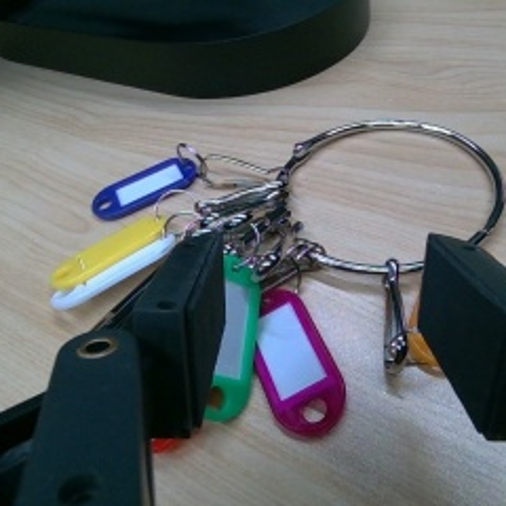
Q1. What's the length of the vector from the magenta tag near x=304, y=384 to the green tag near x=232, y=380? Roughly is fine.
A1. 0.02 m

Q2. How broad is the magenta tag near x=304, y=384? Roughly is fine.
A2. 0.02 m

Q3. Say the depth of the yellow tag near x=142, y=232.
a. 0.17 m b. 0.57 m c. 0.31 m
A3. a.

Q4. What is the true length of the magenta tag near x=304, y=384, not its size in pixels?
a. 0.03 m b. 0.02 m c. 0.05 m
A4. c.

